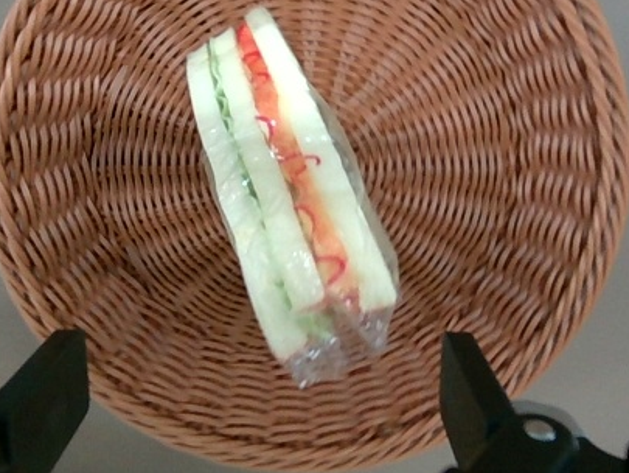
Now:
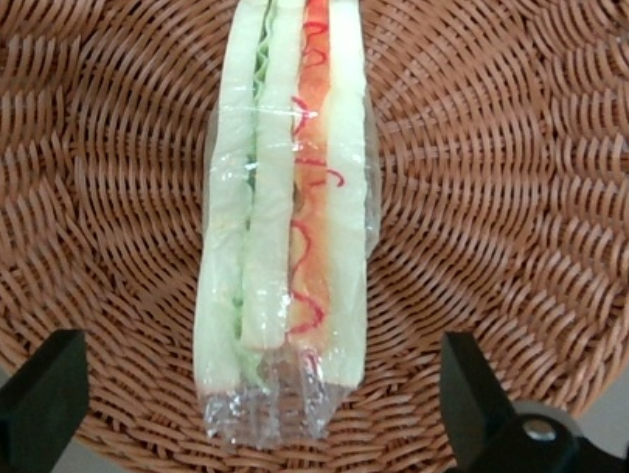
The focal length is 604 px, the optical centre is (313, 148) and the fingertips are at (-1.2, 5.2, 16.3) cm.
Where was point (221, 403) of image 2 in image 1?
[300, 360]
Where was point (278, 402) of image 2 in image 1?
[341, 342]
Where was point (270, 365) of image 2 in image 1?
[324, 317]
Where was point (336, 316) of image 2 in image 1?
[354, 258]
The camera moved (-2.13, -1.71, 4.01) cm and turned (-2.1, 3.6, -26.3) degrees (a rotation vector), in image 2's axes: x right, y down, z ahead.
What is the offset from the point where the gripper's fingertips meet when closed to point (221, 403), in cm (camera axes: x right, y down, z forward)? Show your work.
In image 1: (300, 360)
Lens distortion: small
Without the rotation = (300, 360) rotated by (2.1, -3.6, 26.3) degrees = (176, 302)
Shift in y = 302 - 403 = -101 px
Pixels from centre = 302 - 148 = 154 px
Depth = (focal length · move down - pixels from centre · move ahead) / shift = (604 · (-1.71) - 154 · 4.01) / (-101) = (-1032.84 - 617.54) / (-101) = -1650.38 / (-101) = 16.3 cm
Right of the camera = (x - centre x) · depth / focal length = (221 - 313) · 16.3 / 604 = -2.5 cm
Down from the camera = (y - centre y) · depth / focal length = (403 - 148) · 16.3 / 604 = 6.9 cm
Offset = (right, down, depth) - fingertips = (-2.5, 6.9, 16.3) - (-1.2, 5.2, 16.3) = (-1.3, 1.7, 0.0) cm
Would closing now pinch that exact spot? maybe
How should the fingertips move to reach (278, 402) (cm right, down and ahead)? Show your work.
In image 1: (341, 342)
Lens distortion: small
Without the rotation = (341, 342) rotated by (2.1, -3.6, 26.3) degrees = (221, 303)
Shift in y = 303 - 402 = -99 px
Pixels from centre = 303 - 148 = 155 px
Depth = (focal length · move down - pixels from centre · move ahead) / shift = (604 · (-1.71) - 155 · 4.01) / (-99) = (-1032.84 - 621.55) / (-99) = -1654.39 / (-99) = 16.7 cm
Right of the camera = (x - centre x) · depth / focal length = (278 - 313) · 16.7 / 604 = -1.0 cm
Down from the camera = (y - centre y) · depth / focal length = (402 - 148) · 16.7 / 604 = 7.0 cm
Offset = (right, down, depth) - fingertips = (-1.0, 7.0, 16.7) - (-1.2, 5.2, 16.3) = (0.2, 1.8, 0.4) cm
Would closing now pinch that exact spot? no
